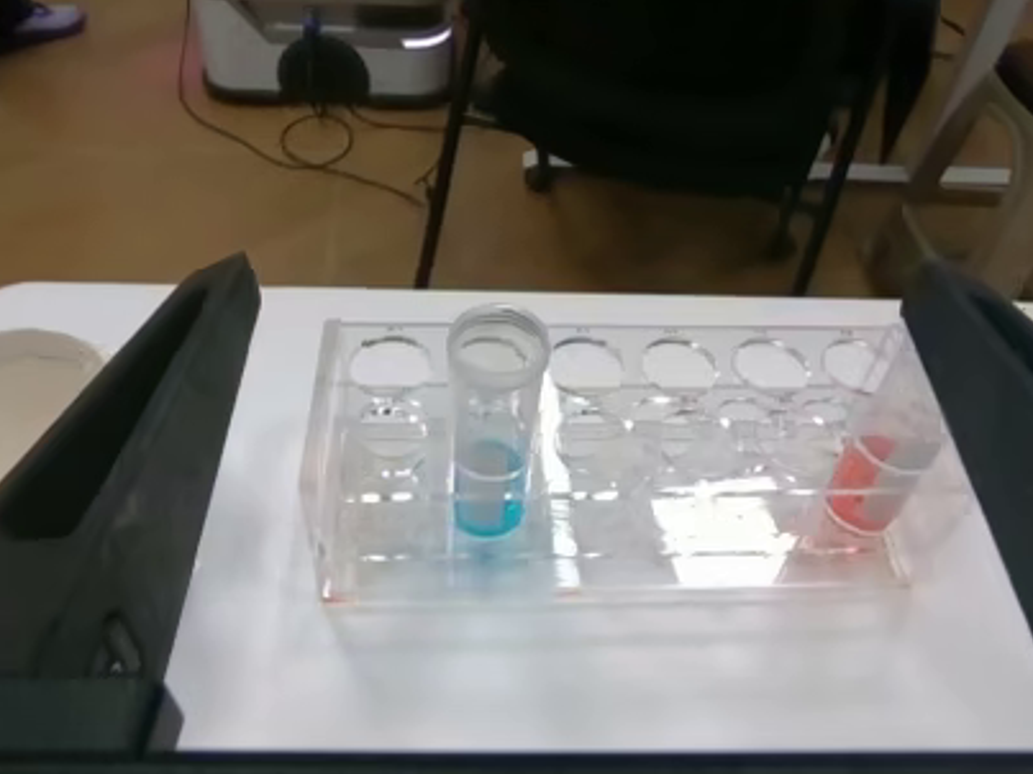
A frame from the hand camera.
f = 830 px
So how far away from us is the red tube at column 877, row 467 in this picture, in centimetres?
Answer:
Approximately 29.2 cm.
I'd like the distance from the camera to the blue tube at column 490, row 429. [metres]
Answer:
Approximately 0.259 m.
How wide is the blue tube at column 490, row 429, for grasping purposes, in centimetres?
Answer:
Approximately 2.7 cm.
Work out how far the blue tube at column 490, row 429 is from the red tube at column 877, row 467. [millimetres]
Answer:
Approximately 141 mm.
